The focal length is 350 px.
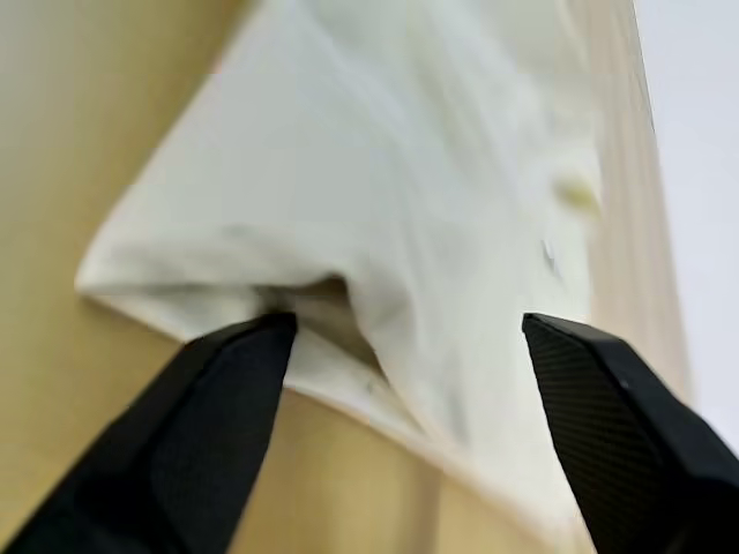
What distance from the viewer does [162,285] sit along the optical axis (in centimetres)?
8.0

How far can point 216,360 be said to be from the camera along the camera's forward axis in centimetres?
6.3

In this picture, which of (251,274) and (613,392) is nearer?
(613,392)

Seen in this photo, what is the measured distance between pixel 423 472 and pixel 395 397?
0.05 meters

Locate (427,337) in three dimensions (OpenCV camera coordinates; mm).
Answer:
(19, 15, 126)

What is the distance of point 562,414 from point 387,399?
0.05 m

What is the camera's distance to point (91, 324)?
80 millimetres

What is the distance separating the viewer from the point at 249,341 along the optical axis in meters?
0.07

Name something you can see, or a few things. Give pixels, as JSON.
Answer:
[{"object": "T-shirt", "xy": [381, 174]}]

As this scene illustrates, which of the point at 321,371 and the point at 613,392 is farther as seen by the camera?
the point at 321,371

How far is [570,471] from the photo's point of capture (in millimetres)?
74

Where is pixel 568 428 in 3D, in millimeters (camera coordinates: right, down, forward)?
(41, 28, 75)

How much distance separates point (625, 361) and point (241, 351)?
0.07 metres

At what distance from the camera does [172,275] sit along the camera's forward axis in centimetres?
8.1

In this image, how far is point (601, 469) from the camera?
2.51 inches

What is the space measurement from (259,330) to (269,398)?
18 mm

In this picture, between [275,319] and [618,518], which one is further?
[275,319]

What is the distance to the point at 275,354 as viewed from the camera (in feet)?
0.27
